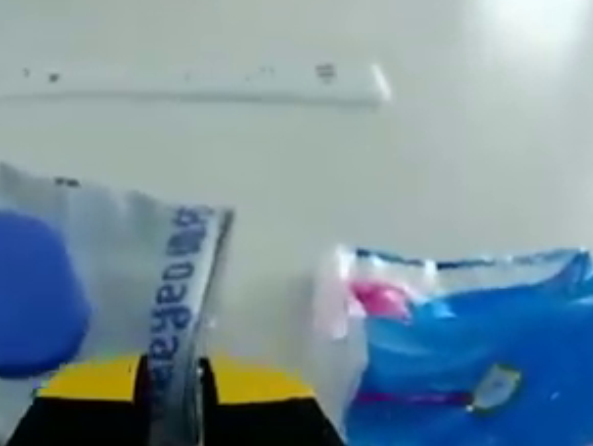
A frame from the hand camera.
nearer the camera? the blue packet @ (512, 350) or point (479, 60)
[a] the blue packet @ (512, 350) [b] point (479, 60)
a
Please tell me the depth of point (211, 334) as seen from the camera.
[a] 8.2 cm [b] 27.7 cm [c] 50.8 cm [d] 15.1 cm
d
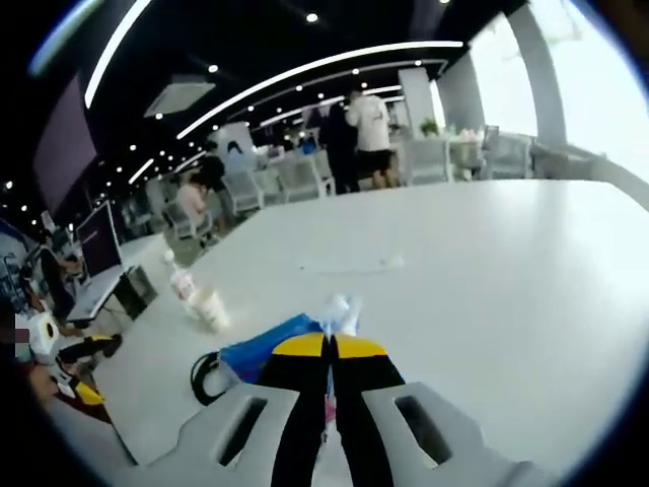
nearer the camera? the pouch @ (266, 347) or point (509, 191)
[a] the pouch @ (266, 347) [b] point (509, 191)
a
Please tell me the depth of point (216, 142) as seen from the camera.
[a] 134.8 cm [b] 288.8 cm
b
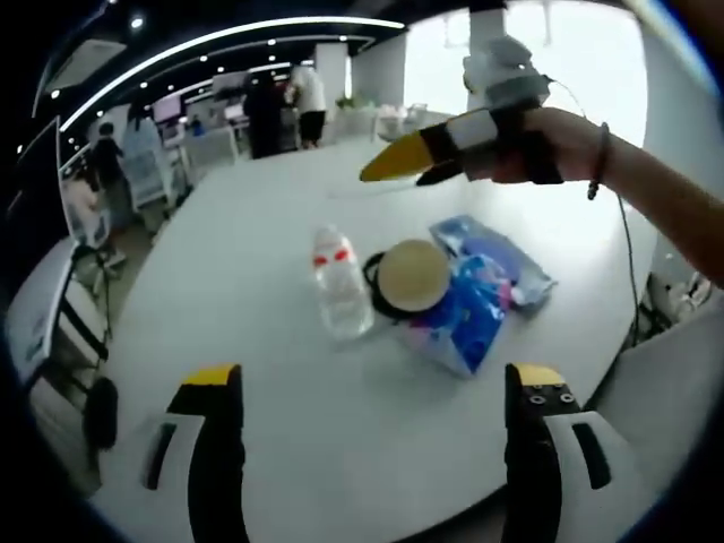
nearer the camera? the white bench @ (283, 260) or the paper cup @ (414, 275)
[a] the paper cup [b] the white bench
a
Please tell me the depth of point (194, 173) as seen from the camera.
[a] 100.7 cm [b] 169.4 cm
b
